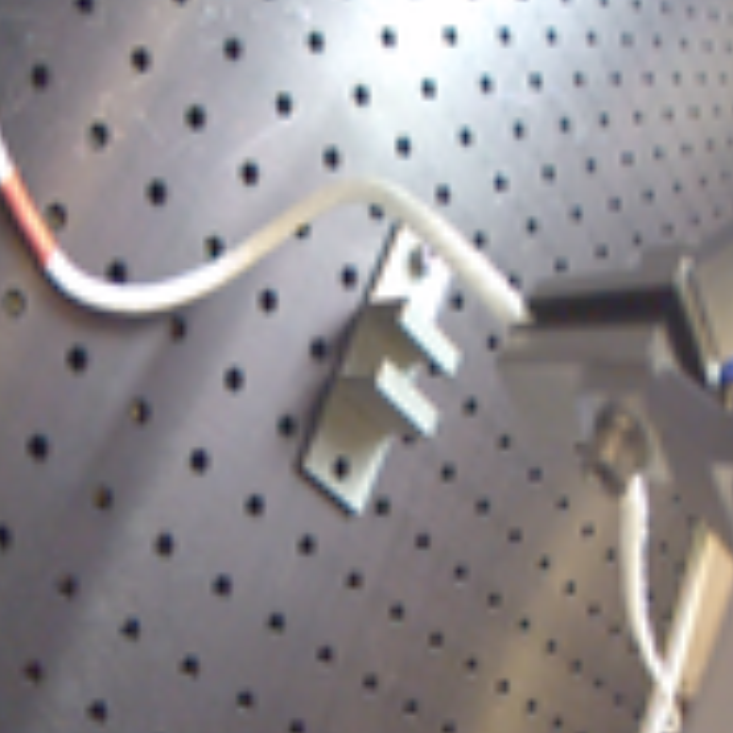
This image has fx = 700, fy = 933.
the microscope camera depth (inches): not in the image
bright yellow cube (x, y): not in view
point (194,445) → the clip at (399,359) length (inches): 3.2
lens-to-point (518,62) distance (inches): 12.5
point (392,300) depth value (inches): 10.1
